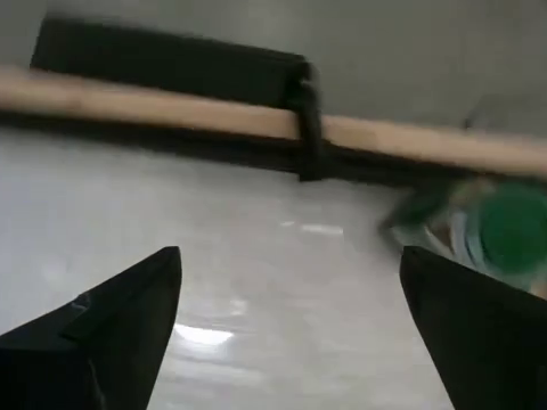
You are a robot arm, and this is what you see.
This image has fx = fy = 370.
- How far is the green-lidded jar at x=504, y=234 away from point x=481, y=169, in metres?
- 0.125 metres.
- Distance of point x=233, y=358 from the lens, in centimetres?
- 26.4 centimetres.
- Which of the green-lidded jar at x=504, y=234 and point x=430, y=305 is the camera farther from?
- The green-lidded jar at x=504, y=234.
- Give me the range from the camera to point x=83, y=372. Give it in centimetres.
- 5.7 centimetres.
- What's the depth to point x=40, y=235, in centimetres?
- 26.3 centimetres.
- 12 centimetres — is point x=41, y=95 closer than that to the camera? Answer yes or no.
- No.
